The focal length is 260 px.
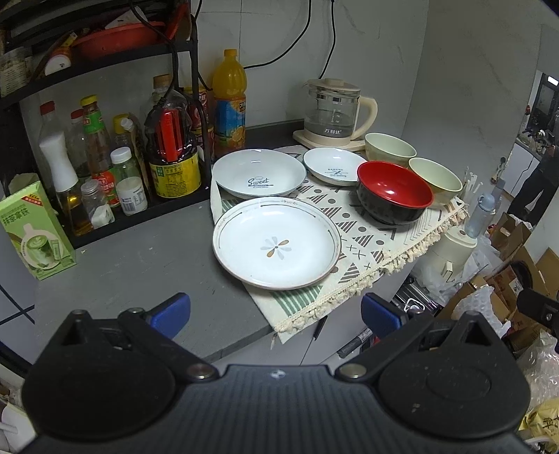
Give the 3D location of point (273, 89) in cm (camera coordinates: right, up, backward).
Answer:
(-0.8, 41.5, -67.8)

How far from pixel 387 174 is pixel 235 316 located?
1.434 feet

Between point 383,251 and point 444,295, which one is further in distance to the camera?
point 444,295

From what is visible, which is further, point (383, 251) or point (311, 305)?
point (383, 251)

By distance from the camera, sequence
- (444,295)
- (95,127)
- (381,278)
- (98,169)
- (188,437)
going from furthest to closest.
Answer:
1. (444,295)
2. (381,278)
3. (98,169)
4. (95,127)
5. (188,437)

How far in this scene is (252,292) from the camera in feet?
1.20

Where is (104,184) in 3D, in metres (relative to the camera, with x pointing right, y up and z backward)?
(-0.327, 0.093, -0.416)

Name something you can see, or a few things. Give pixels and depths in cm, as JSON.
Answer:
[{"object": "Sweet plate", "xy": [258, 173], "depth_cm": 59.3}, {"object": "flower plate", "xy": [276, 241], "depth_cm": 43.5}]

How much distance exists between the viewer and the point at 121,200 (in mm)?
431

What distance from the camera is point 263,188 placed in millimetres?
552

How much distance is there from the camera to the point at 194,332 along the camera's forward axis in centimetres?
31.7

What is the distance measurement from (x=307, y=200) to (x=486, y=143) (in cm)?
100.1

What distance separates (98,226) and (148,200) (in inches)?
4.63

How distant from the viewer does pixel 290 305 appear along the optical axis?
13.86 inches

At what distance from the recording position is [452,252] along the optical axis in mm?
908

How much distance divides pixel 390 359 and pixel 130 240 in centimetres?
46.9

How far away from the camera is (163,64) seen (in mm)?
452

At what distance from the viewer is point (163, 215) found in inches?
18.95
